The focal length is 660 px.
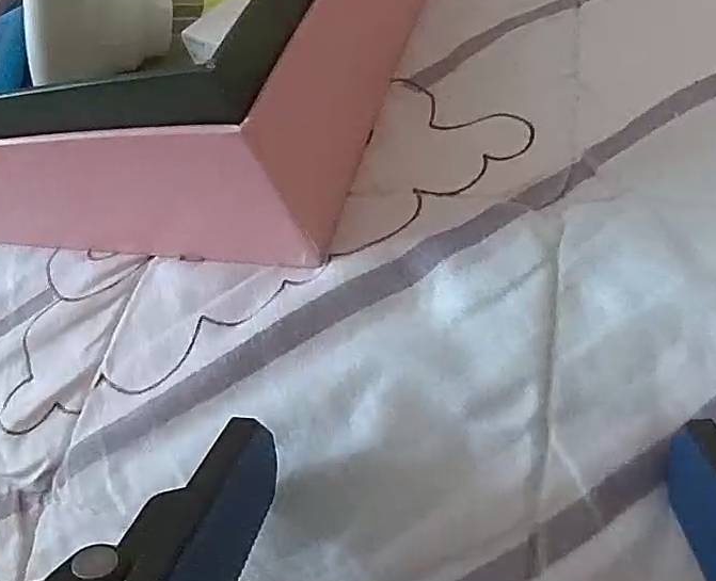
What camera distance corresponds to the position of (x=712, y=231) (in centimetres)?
12.8

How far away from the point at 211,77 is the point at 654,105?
11.0 centimetres

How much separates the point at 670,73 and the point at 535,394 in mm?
101

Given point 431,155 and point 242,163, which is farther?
point 431,155

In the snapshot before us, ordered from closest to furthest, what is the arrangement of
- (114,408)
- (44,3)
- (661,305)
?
(661,305) < (114,408) < (44,3)

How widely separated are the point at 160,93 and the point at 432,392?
3.13 inches

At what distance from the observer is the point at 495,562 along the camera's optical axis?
10.6cm

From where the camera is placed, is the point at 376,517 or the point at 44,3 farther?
the point at 44,3

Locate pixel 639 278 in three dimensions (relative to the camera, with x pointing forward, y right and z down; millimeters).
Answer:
(127, 58, -2)

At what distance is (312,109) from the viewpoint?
0.144 metres

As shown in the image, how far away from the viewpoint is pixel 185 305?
159 mm

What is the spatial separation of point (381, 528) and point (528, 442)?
0.103 ft

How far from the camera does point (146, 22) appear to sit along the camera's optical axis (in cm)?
20.5

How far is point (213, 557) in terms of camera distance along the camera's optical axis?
92 millimetres

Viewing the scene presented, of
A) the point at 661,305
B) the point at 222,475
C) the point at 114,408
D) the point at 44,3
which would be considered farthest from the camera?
the point at 44,3

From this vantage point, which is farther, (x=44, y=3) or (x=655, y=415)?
(x=44, y=3)

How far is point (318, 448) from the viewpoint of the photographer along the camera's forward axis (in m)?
0.128

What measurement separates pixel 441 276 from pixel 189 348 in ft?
0.199

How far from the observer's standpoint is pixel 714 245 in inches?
4.96

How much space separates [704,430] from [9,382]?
168mm

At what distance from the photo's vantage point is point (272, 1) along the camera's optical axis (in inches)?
5.05

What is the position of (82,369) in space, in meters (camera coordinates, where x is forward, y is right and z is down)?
(0.158, -0.071, 0.020)

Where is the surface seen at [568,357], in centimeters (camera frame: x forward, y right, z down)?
(12.3, 4.0, 1.3)
